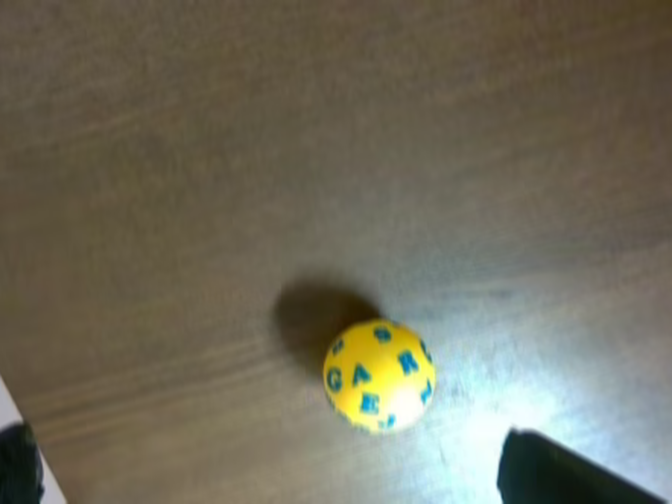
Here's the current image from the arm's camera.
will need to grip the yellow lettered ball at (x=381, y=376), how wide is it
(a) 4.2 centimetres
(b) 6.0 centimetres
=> (b) 6.0 centimetres
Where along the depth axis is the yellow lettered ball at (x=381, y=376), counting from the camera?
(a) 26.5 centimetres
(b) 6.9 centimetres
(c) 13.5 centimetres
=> (a) 26.5 centimetres
